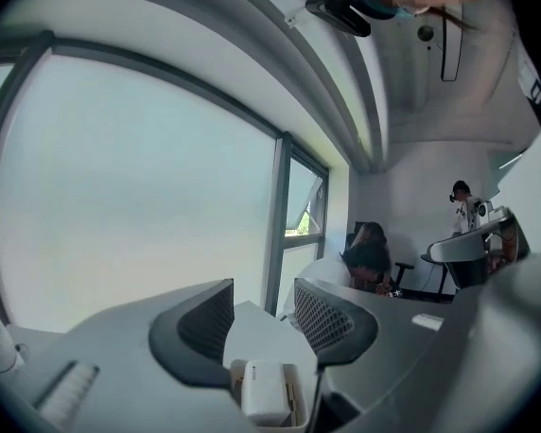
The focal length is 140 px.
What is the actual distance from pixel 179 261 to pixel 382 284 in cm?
163.1

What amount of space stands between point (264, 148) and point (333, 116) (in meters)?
0.724

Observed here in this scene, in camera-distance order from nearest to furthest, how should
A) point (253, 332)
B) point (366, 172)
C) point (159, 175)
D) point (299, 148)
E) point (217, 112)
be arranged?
point (253, 332), point (159, 175), point (217, 112), point (299, 148), point (366, 172)

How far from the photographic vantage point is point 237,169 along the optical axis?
86.6 cm

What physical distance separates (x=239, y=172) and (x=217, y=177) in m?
0.170

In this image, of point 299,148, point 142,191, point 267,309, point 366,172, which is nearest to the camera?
point 142,191

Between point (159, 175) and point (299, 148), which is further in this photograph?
point (299, 148)

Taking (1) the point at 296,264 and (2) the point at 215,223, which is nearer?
(2) the point at 215,223

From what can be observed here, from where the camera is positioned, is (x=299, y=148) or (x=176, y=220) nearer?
(x=176, y=220)

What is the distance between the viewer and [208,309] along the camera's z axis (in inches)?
3.00

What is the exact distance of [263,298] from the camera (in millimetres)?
1092

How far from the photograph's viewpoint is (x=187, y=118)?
0.590 m

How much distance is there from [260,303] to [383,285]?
44.45 inches

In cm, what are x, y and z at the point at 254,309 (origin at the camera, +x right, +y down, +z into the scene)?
(-5.5, 34.1, 46.8)

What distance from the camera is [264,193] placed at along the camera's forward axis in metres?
1.060

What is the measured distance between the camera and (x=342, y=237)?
1.616m

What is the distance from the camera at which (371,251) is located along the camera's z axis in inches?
29.84

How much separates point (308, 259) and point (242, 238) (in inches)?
43.11

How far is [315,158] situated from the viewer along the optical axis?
1498 mm

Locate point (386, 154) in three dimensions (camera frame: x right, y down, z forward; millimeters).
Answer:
(1535, -803, 1504)

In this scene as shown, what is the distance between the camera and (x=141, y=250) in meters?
0.491

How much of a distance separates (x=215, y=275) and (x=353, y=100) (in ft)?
5.062

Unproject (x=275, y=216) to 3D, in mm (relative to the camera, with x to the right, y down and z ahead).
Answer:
(40, 4, 1081)
